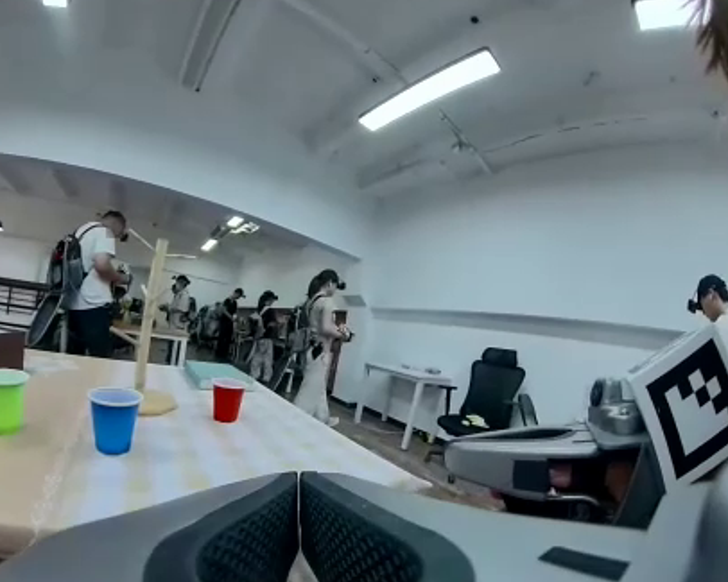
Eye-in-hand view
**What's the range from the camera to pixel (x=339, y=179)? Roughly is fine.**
Close to 4.1 m.

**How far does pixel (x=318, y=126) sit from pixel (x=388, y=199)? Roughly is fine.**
The distance is about 1.6 m.

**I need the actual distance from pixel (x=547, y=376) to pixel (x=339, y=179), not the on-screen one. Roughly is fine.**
approx 3.7 m

